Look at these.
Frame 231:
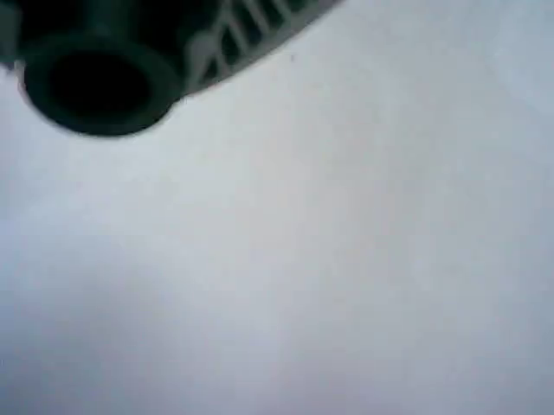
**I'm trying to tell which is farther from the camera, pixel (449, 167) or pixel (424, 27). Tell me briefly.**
Pixel (449, 167), by depth.

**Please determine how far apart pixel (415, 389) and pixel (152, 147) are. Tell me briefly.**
Estimated: 197 millimeters.

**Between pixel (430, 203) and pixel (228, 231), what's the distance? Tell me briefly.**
About 91 millimeters.

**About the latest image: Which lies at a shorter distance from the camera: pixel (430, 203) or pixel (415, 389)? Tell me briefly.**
It looks like pixel (430, 203) is nearer.

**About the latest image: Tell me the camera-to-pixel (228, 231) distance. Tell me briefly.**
180 millimeters from the camera.

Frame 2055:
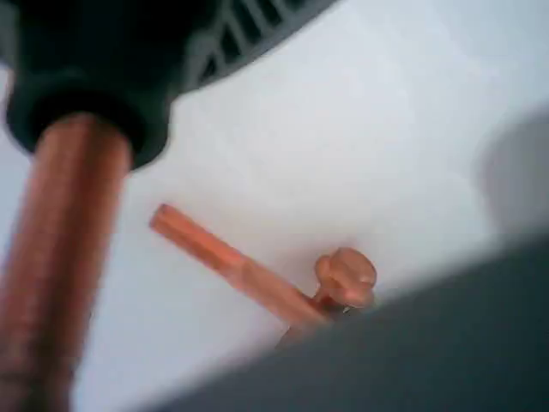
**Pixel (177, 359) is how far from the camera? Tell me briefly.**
Depth: 196 millimeters.

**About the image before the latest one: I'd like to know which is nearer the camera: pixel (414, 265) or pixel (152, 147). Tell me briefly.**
The closer one is pixel (152, 147).

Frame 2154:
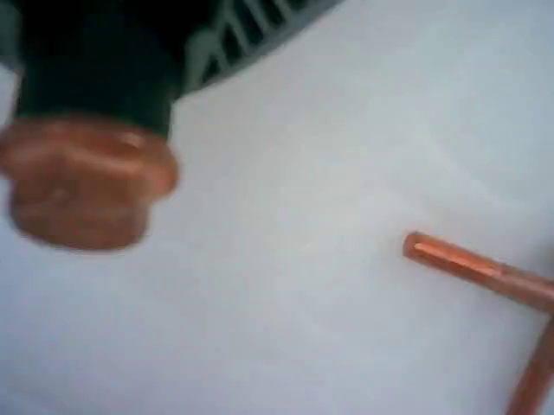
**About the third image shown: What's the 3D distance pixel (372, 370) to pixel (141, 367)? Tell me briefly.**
It's about 119 millimeters.

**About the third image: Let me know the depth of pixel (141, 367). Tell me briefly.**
205 millimeters or so.

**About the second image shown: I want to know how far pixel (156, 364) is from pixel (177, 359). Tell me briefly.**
Roughly 11 millimeters in a straight line.

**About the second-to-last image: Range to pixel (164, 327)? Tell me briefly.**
The depth is 205 millimeters.

